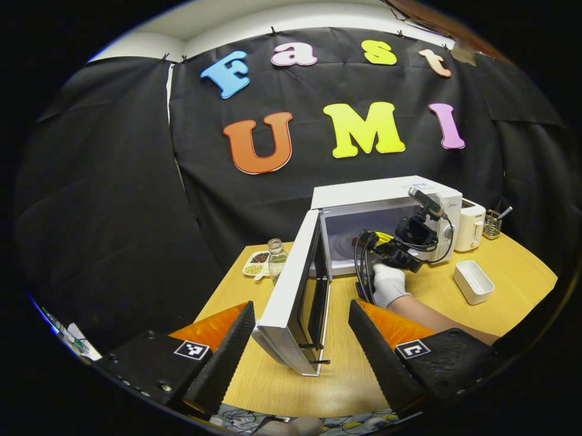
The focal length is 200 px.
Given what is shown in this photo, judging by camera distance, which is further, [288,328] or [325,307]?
[325,307]

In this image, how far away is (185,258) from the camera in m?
0.746

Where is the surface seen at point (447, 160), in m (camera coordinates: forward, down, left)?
(0.667, -0.327, -0.746)

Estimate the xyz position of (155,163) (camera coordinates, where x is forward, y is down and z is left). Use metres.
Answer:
(0.638, -0.258, 0.574)

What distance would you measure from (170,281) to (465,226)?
1102mm

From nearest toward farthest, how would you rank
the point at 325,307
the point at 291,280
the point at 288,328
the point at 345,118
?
the point at 288,328 < the point at 291,280 < the point at 325,307 < the point at 345,118

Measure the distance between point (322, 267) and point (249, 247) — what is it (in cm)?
41.9

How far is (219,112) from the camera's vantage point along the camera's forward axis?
2.323ft

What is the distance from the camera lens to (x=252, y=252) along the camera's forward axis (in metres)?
0.743

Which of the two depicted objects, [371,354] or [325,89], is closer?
[371,354]

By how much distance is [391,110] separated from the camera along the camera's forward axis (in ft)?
2.124

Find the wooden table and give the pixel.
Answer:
[344, 375]

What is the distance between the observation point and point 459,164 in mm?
653

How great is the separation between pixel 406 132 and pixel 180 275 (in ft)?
4.018

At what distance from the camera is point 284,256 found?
358 millimetres

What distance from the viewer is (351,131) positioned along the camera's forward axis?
71.3 cm

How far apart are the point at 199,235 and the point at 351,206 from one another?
696mm

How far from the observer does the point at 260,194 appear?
0.806m
